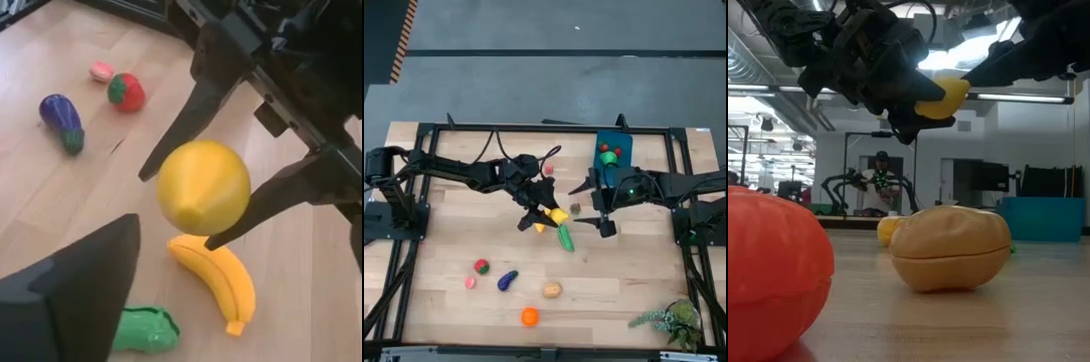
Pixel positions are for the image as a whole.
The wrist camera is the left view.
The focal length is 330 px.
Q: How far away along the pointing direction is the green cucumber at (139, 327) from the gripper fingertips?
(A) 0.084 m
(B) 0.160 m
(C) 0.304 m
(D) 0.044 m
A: (A) 0.084 m
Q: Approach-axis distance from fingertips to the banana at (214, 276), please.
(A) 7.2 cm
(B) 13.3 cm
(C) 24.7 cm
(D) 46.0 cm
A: (B) 13.3 cm
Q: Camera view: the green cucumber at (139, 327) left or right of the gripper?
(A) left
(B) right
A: (A) left
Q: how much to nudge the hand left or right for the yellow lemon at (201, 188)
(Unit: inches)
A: Left by 0.5 in
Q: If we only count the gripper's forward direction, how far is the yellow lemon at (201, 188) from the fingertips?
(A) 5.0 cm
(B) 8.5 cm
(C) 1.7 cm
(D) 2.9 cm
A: (D) 2.9 cm
